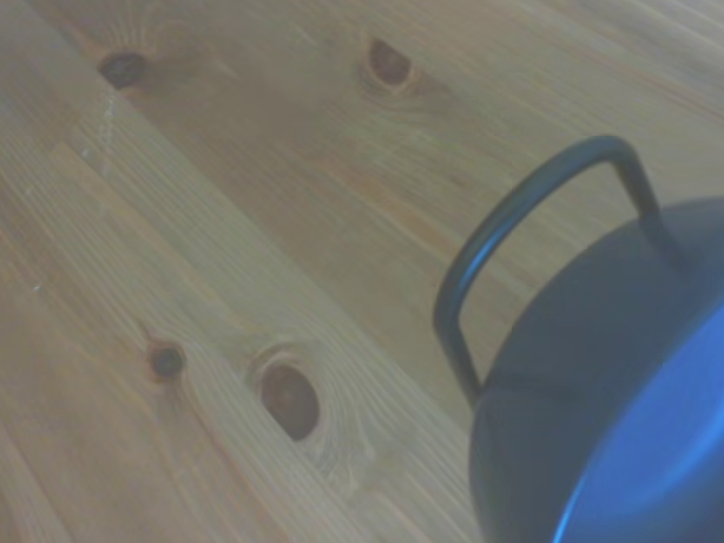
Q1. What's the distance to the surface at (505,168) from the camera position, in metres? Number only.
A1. 0.267

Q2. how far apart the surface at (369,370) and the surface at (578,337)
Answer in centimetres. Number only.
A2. 13.4

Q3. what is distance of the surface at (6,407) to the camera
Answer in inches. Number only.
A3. 12.5

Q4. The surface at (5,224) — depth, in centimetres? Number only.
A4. 35.3

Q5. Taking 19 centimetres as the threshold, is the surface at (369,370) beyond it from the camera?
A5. Yes

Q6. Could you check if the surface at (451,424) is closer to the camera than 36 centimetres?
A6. Yes

